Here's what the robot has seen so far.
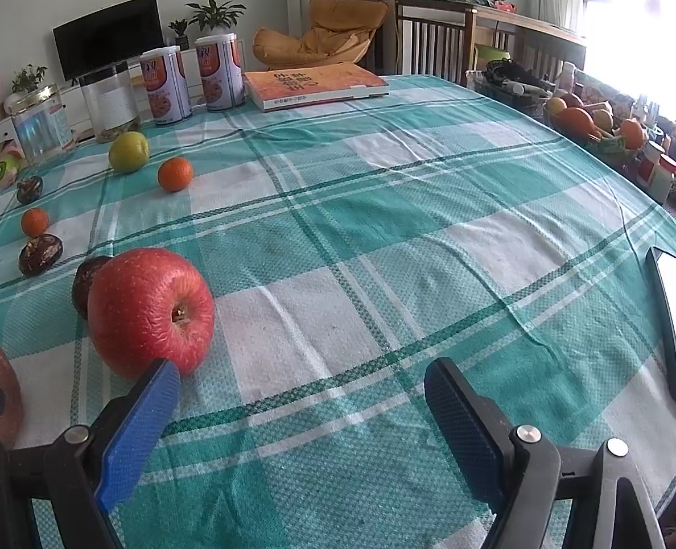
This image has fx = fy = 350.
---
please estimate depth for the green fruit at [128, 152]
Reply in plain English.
Estimated at 321mm.

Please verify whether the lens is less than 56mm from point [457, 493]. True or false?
false

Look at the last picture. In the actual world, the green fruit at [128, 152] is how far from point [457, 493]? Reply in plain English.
My estimate is 416mm.

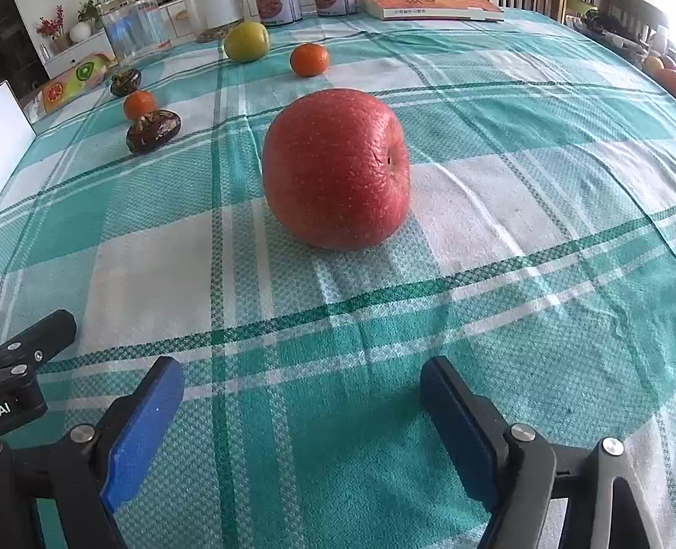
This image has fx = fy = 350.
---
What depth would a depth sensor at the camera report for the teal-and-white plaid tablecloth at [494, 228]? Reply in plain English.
Roughly 163mm.

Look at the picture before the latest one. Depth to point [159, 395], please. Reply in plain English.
Around 94mm.

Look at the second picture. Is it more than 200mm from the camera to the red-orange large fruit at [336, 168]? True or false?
false

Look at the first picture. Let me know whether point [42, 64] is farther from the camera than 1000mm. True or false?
true

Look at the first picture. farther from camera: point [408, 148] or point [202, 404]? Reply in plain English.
My answer is point [408, 148].

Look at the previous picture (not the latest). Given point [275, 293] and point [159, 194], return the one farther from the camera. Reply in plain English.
Point [159, 194] is the more distant one.

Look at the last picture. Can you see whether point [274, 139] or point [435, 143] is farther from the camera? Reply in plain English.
I'd go with point [435, 143].

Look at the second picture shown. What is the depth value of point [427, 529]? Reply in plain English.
About 90mm from the camera.

